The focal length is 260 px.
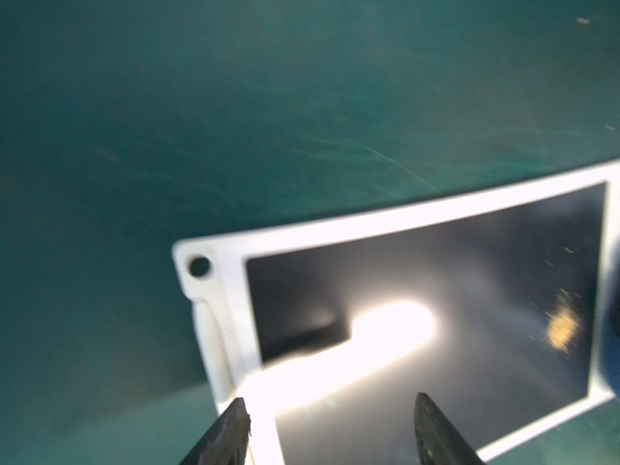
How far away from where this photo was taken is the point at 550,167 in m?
0.131

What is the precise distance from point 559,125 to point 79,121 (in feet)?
0.675

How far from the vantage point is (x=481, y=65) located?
116 mm

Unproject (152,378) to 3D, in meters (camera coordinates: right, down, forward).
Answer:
(-0.060, 0.052, 0.101)

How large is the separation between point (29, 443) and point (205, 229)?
9.3cm

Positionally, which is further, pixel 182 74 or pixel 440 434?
pixel 182 74

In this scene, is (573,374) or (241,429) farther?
(573,374)

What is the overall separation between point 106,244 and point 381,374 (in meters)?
0.124

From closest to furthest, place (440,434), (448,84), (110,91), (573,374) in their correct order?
(440,434)
(110,91)
(448,84)
(573,374)

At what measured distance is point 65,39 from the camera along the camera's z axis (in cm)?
8.6

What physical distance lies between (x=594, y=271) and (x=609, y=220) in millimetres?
31

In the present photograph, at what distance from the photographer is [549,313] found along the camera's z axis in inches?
5.68

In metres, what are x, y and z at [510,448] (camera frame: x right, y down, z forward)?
(0.133, 0.133, 0.152)

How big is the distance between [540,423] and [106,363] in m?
0.248

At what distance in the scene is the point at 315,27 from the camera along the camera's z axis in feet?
0.327

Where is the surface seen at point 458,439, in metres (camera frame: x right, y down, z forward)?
(0.041, 0.053, 0.065)

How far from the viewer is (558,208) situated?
13.6cm

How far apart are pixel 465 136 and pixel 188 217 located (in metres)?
0.123

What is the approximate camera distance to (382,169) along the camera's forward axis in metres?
0.111

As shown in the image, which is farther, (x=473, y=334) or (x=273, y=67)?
(x=473, y=334)

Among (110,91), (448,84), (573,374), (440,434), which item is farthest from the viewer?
(573,374)

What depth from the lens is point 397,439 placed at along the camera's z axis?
0.129 metres

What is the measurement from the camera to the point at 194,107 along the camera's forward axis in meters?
0.095
